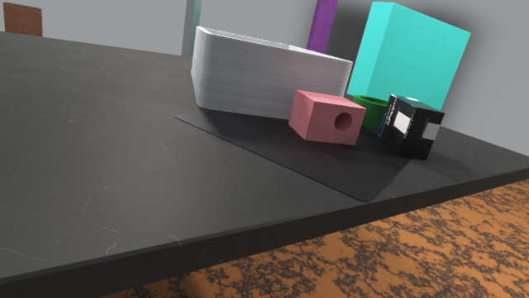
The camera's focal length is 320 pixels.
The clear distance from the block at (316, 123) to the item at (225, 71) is 27 mm.
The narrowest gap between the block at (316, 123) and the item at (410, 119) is 64 mm.
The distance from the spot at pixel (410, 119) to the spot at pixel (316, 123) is 139 mm.
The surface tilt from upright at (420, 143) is 0 degrees.
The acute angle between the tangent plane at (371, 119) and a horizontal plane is 90 degrees.
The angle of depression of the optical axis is 20 degrees.
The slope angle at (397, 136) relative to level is 90 degrees.
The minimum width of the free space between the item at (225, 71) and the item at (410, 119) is 78 mm.
